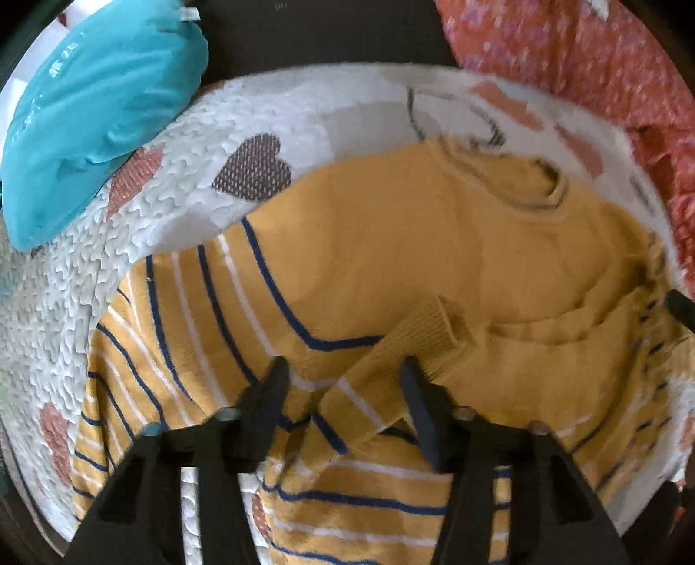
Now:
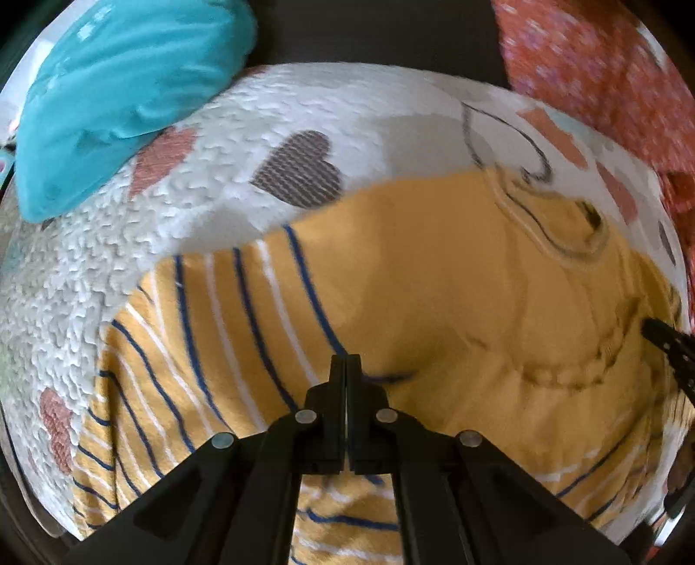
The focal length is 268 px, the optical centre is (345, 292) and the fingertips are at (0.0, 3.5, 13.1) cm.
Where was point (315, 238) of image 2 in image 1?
[267, 225]
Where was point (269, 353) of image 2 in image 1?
[231, 332]
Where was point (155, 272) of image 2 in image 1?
[130, 273]
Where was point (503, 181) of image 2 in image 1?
[447, 149]
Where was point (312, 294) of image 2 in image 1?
[268, 275]
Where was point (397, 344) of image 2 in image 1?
[352, 312]
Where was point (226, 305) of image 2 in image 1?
[191, 293]
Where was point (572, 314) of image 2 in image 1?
[540, 266]
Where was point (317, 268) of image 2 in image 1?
[271, 252]
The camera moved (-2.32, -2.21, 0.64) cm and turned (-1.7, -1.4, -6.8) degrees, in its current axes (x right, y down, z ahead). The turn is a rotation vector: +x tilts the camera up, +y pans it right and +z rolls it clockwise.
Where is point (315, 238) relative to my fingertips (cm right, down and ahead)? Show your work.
Same point in image 1: (267, 225)
Lens distortion: too large to triangulate
Depth: about 16.3 cm
Right of the camera = (x - centre x) * depth / focal length = (315 - 345) * 16.3 / 268 = -1.8 cm
Down from the camera = (y - centre y) * depth / focal length = (238 - 292) * 16.3 / 268 = -3.3 cm
From the fingertips = (right, down, depth) - fingertips = (-1.8, -3.3, 16.3) - (0.0, 3.5, 13.1) = (-1.8, -6.8, 3.2) cm
Between the fingers? no
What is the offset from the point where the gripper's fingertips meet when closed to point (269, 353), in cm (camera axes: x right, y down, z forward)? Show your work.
Same point in image 1: (231, 332)
Lens distortion: small
With the camera's turn undone = (231, 332) rotated by (1.7, 1.4, 6.8) degrees = (236, 310)
Shift in y = 310 - 353 = -43 px
Pixels from centre = 310 - 292 = 18 px
Depth = (focal length * move down - pixels from centre * move ahead) / shift = (268 * (-2.21) - 18 * 0.64) / (-43) = (-592.28 - 11.52) / (-43) = -603.8 / (-43) = 14.0 cm
Right of the camera: about -4.2 cm
Down from the camera: about 3.3 cm
From the fingertips = (right, down, depth) - fingertips = (-4.2, 3.3, 14.0) - (0.0, 3.5, 13.1) = (-4.2, -0.2, 0.9) cm
Between the fingers? maybe
